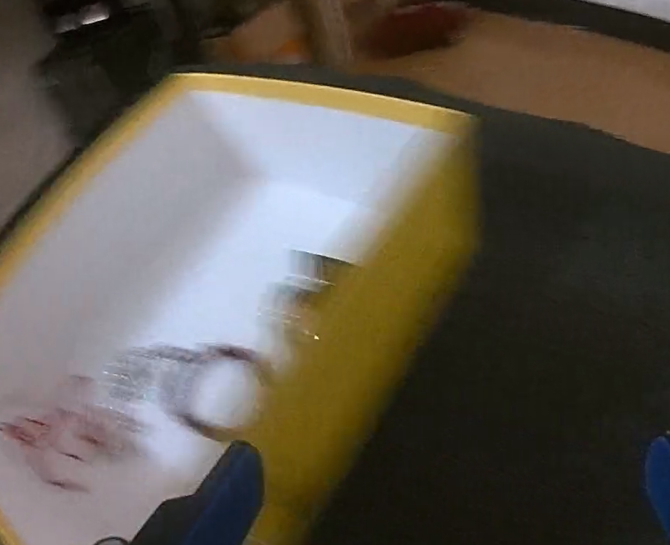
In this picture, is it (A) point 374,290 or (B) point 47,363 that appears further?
(B) point 47,363

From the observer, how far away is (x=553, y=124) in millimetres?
404

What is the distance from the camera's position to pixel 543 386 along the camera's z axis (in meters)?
0.27

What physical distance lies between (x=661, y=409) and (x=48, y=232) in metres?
0.41

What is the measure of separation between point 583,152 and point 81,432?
0.44 meters

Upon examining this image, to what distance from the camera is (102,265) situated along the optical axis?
379mm

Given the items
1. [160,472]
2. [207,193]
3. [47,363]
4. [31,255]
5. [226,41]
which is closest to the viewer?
[160,472]

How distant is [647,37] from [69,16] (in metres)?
1.53

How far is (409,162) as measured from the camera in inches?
12.16

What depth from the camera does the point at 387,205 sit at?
23.1cm

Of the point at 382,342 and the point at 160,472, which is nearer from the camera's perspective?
the point at 382,342

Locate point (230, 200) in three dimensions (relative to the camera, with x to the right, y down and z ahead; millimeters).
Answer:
(-91, -61, 430)

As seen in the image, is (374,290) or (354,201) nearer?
(374,290)

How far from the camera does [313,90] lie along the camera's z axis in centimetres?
31.8

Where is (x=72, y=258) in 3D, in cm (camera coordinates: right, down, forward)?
(-20.2, -1.3, 35.2)

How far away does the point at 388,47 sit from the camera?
4.577 ft

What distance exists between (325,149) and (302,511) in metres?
0.23

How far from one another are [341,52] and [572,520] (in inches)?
54.01

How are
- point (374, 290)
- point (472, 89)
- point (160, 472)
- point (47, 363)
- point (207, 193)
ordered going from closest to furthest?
point (374, 290) < point (160, 472) < point (47, 363) < point (207, 193) < point (472, 89)

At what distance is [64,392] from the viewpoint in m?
0.35

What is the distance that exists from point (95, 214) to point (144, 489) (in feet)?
0.65

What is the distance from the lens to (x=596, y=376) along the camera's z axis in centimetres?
26.0

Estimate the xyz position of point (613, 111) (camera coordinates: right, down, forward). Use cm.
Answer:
(64.9, -40.6, 106.1)
